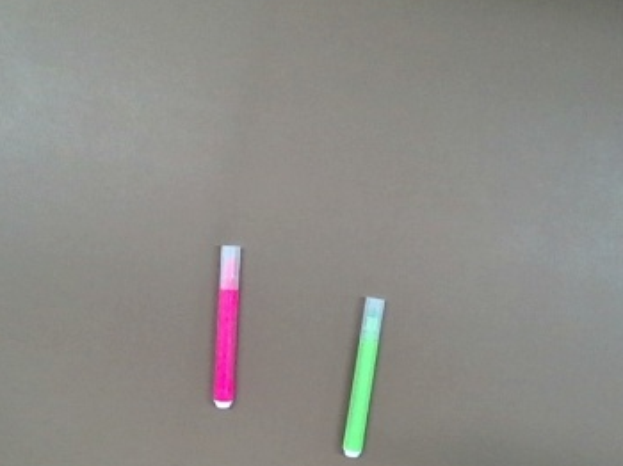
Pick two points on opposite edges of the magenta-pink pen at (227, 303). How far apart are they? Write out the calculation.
Actual size ≈ 13.2 cm
Edge pixels: (223, 408), (230, 246)
Size in pixels = √((230 − 223)² + (408 − 246)²) = 162 px
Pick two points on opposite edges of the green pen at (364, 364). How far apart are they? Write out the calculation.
Actual size ≈ 13.2 cm
Edge pixels: (352, 458), (374, 297)
Size in pixels = √((374 − 352)² + (458 − 297)²) = 162 px
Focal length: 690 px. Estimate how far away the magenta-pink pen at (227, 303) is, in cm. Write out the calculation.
Depth = focal length × actual size ÷ size in pixels = 690 × 13.2 ÷ 162 = 56.2 cm
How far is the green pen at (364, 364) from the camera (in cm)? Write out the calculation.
Depth = focal length × actual size ÷ size in pixels = 690 × 13.2 ÷ 162 = 56.2 cm
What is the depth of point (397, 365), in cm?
56.6
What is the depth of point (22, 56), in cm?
55.1
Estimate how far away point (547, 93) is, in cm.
55.0
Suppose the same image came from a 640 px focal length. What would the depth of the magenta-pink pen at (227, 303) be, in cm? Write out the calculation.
Depth = focal length × actual size ÷ size in pixels = 640 × 13.2 ÷ 162 = 52.1 cm
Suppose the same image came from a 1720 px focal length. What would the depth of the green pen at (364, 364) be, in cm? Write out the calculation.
Depth = focal length × actual size ÷ size in pixels = 1720 × 13.2 ÷ 162 = 140.1 cm
